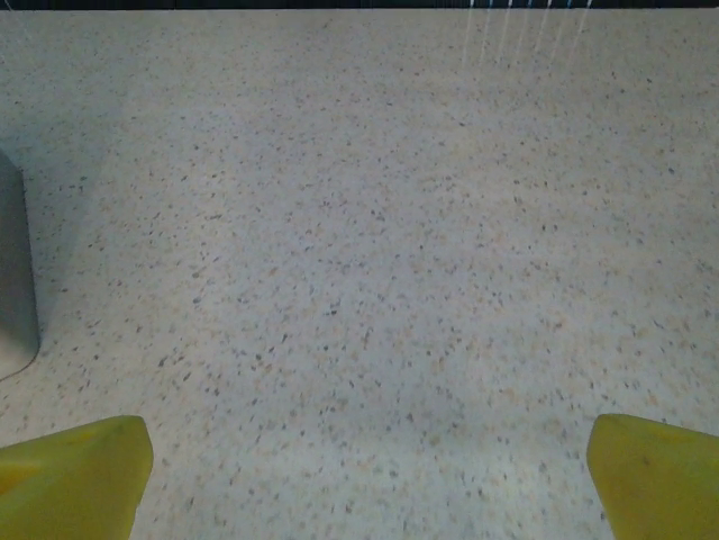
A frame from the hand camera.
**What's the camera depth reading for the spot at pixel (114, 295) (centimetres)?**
About 23.9 cm from the camera.

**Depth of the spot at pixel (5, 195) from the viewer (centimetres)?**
Depth: 26.2 cm.

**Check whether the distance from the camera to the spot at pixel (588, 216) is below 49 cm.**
Yes.

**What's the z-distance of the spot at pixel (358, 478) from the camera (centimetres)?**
Maybe 18.0 cm.

